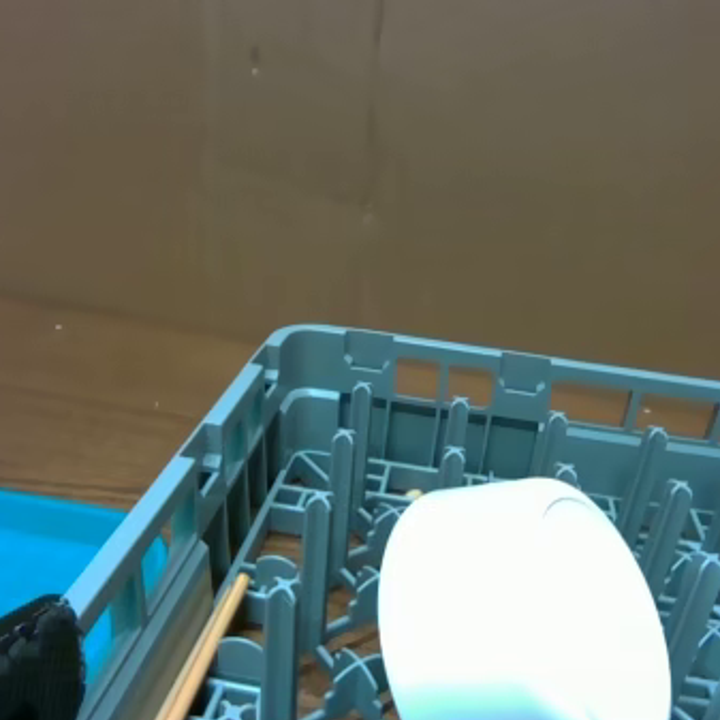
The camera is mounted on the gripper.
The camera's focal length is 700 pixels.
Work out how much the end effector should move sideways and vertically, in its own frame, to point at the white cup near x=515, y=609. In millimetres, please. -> right by 31, then down by 72
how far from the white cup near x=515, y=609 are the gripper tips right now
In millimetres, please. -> 115
